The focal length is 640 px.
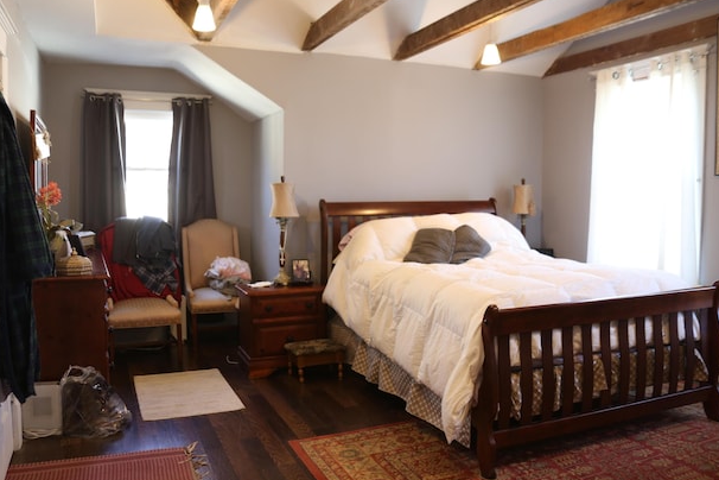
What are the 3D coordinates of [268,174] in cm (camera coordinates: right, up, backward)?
(-75, 55, -529)

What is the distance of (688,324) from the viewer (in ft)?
11.6

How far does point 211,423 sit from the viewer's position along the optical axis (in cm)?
359

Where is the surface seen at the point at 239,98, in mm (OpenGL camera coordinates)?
(-995, 1172, -5275)

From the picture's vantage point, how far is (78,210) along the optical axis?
5400mm

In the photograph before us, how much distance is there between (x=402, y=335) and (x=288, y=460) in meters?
0.93

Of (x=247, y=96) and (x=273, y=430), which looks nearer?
(x=273, y=430)

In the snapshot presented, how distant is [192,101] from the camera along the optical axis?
5.62 m

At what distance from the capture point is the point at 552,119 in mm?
5780

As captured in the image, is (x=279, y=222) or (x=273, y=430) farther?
(x=279, y=222)

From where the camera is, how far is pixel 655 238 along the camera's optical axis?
4.72 m

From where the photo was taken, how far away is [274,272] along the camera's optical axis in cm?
524

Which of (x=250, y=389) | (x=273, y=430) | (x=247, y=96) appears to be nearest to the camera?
(x=273, y=430)

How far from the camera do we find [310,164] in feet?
16.2

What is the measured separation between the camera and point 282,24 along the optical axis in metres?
4.68

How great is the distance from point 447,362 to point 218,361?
91.0 inches

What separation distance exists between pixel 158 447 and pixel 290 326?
1468 mm

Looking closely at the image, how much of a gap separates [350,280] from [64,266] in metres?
1.78

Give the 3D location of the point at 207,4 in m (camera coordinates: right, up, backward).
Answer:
(-0.87, 1.35, -3.66)

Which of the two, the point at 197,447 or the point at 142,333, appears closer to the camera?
the point at 197,447

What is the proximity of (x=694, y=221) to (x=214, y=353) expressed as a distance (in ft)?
12.1

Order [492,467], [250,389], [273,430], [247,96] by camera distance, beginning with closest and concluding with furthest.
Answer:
[492,467] → [273,430] → [250,389] → [247,96]

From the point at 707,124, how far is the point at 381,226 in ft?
7.64
